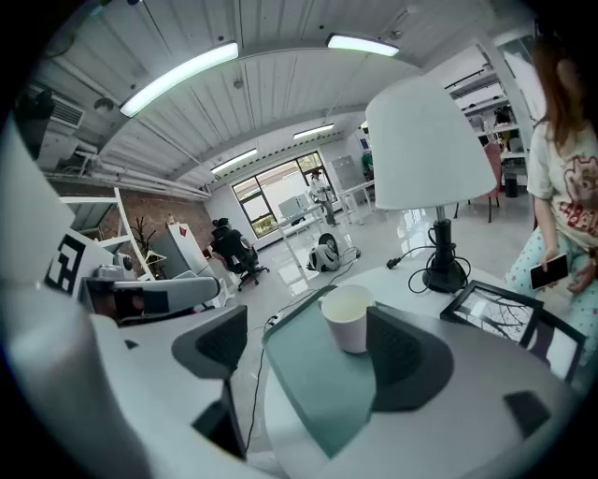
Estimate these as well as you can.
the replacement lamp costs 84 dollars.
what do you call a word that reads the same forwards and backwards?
a palindrome
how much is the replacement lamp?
the replacement lamp costs 84 dollars.
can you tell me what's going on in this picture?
a gripper is reaching around a pale cup on a table with a lamp and picture frames, in a bright workspace with a few people around.
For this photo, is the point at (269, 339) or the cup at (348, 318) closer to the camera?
the cup at (348, 318)
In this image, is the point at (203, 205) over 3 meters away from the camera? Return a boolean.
true
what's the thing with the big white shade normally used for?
lighting up a room
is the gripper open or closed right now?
open, with the jaws apart
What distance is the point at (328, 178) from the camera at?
4.7 meters
